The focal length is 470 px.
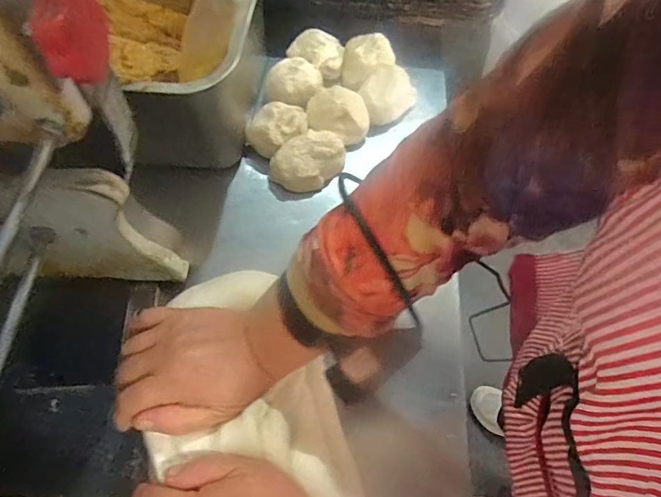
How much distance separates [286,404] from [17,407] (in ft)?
0.836

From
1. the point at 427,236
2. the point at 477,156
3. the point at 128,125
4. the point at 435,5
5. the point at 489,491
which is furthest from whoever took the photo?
the point at 489,491

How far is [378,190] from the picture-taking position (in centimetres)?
28.1

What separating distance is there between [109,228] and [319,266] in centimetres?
19.7

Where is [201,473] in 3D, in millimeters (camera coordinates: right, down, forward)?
(-86, 149, 315)

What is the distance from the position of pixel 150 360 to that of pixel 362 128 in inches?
14.20

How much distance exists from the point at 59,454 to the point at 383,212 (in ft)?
1.239

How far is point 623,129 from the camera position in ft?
0.600

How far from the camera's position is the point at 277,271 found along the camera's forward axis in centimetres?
52.7

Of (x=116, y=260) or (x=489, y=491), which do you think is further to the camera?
(x=489, y=491)

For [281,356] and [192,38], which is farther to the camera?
[192,38]

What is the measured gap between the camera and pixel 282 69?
0.577m

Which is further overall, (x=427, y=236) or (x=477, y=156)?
(x=427, y=236)

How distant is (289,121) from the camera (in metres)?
0.541

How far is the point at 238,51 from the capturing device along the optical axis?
440mm

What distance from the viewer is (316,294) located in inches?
12.27

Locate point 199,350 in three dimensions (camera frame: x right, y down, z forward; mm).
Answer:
(-96, 74, 345)

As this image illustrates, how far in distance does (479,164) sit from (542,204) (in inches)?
1.39

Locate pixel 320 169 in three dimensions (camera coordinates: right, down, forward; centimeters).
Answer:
(-1.1, -8.8, 53.4)

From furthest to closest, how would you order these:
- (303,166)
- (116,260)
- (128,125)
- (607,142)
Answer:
1. (303,166)
2. (116,260)
3. (128,125)
4. (607,142)

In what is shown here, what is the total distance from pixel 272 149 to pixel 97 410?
325 millimetres

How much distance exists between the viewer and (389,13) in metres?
0.658

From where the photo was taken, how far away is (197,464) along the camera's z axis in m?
0.319
